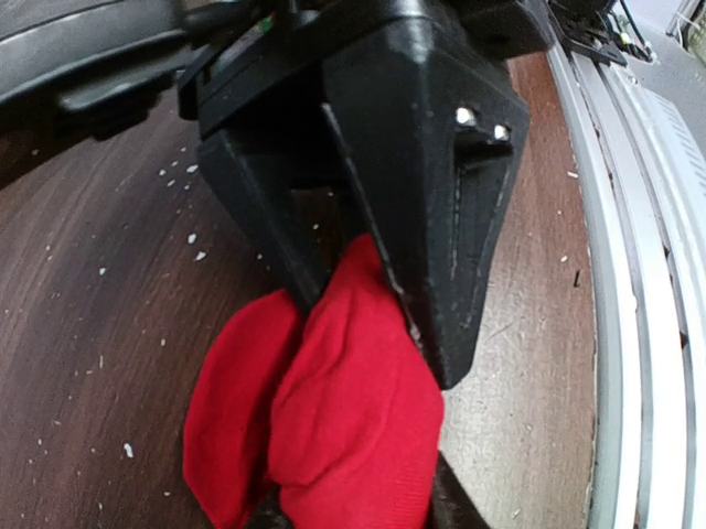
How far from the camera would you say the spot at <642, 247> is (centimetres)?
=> Roughly 15.0 cm from the viewpoint.
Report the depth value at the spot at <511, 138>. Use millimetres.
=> I'd say 85 mm.
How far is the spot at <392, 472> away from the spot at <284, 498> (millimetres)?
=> Best guess: 23 mm.
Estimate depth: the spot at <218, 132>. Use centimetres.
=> Roughly 8.3 cm from the viewpoint.
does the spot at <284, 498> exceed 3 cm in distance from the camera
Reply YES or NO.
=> YES
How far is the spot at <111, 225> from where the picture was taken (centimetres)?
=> Somewhere near 13.7 cm.
